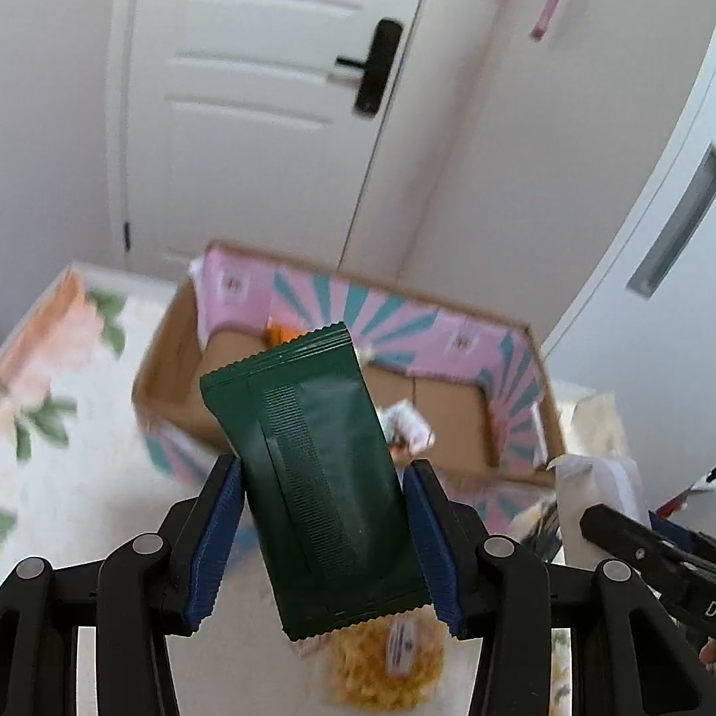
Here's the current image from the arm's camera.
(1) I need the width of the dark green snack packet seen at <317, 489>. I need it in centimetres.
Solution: 4.4 cm wide.
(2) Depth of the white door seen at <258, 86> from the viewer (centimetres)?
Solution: Maybe 90.9 cm.
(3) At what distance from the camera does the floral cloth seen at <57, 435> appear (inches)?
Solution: Around 11.8 in.
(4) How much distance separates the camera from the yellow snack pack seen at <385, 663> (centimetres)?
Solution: About 21.7 cm.
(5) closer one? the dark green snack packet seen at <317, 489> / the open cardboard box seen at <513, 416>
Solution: Closer: the dark green snack packet
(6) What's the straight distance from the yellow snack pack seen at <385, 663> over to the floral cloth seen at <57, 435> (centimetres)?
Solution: My estimate is 31.4 cm.
